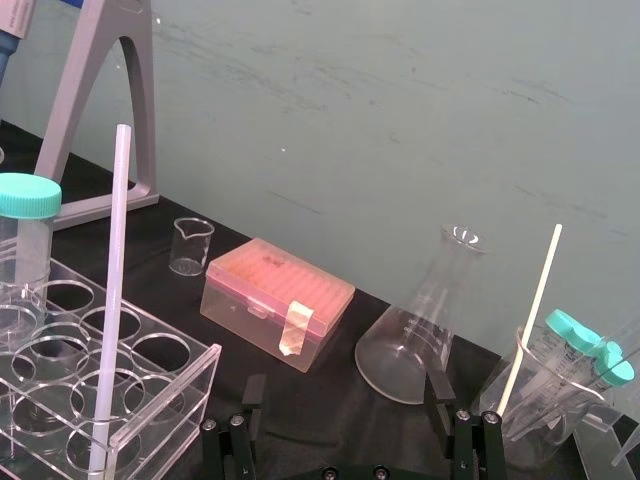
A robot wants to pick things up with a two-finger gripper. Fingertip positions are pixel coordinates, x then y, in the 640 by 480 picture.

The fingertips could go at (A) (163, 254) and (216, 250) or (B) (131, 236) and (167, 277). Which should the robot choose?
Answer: A

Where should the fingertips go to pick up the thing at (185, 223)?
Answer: [[159, 246], [219, 256]]

